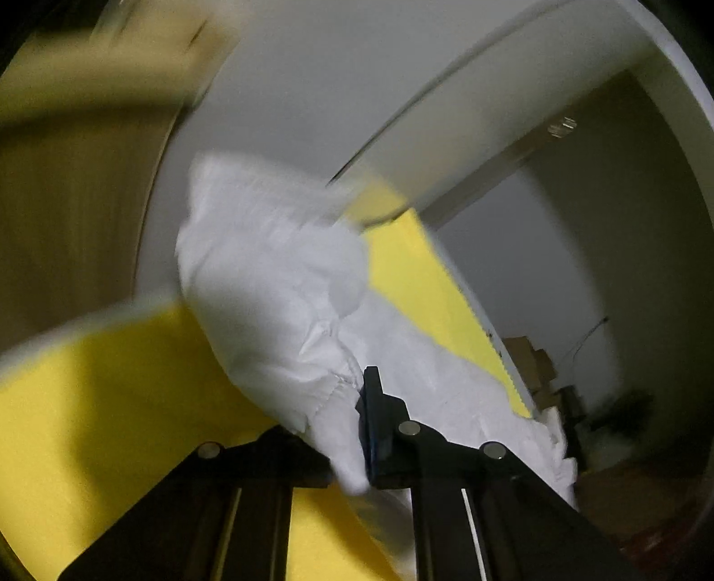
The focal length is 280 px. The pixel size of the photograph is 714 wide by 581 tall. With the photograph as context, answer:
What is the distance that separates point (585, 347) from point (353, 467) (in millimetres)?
2259

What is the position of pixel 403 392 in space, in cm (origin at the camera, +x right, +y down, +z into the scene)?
(3.9, 8.5, 22.1)

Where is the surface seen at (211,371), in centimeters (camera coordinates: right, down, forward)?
(-9.8, 5.4, 16.4)

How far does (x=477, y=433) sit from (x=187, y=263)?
0.287m

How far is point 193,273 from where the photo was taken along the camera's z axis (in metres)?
0.119

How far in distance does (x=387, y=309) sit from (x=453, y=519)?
0.238 meters

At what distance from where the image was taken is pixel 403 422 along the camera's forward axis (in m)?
0.083

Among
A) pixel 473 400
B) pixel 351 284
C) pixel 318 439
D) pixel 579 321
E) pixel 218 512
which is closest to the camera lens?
pixel 218 512

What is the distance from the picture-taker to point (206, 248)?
0.430 ft

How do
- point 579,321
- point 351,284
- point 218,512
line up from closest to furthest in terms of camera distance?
point 218,512
point 351,284
point 579,321

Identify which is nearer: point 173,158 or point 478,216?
point 173,158

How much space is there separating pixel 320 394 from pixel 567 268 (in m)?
2.027

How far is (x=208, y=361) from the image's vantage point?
6.55 inches

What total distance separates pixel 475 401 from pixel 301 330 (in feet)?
0.822

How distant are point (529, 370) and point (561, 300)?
664 millimetres

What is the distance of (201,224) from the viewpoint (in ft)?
0.468

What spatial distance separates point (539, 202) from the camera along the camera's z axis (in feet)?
4.889

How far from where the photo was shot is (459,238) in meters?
1.892

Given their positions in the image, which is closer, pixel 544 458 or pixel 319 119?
pixel 319 119

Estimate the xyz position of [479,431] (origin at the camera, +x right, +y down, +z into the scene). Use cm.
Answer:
(12.8, 14.4, 24.2)

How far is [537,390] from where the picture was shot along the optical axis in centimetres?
122.3

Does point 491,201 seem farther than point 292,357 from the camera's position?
Yes

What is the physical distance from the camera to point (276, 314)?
10.7 centimetres
